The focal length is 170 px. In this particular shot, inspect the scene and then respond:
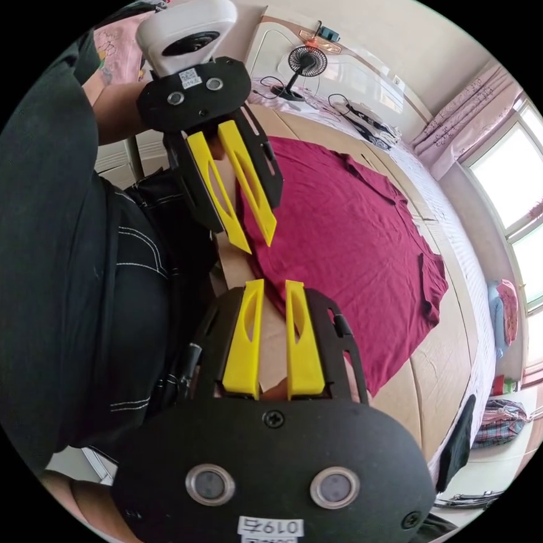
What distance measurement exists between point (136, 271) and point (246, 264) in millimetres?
154

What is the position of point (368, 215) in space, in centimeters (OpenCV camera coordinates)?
(23.3, -13.8, 37.5)

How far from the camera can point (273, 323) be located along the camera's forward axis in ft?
0.729

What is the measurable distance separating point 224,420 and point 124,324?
0.629 ft

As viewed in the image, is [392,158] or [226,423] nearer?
[226,423]

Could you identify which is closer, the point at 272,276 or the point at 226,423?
the point at 226,423

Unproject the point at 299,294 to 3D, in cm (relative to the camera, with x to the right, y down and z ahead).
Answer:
(1.7, 1.4, 10.3)

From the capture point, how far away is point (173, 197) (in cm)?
30.6

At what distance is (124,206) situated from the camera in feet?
0.705

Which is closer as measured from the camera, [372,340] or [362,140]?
[372,340]

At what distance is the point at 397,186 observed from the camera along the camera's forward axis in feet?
2.033

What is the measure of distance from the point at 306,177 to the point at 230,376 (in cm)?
39.3

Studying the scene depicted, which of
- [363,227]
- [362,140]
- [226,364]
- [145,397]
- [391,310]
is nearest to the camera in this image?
[226,364]

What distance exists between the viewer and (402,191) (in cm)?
61.6

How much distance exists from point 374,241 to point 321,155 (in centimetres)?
28.9

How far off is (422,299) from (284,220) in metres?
0.388

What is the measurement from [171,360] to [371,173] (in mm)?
750

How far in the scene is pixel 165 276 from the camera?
0.818ft

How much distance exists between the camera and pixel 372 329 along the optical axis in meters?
0.257

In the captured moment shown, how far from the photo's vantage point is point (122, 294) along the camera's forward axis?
16.1cm

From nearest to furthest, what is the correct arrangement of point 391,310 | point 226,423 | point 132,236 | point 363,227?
1. point 226,423
2. point 132,236
3. point 391,310
4. point 363,227

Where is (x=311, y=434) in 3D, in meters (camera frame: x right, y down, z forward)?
(0.012, 0.047, 0.037)

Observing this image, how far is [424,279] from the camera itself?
1.208 ft
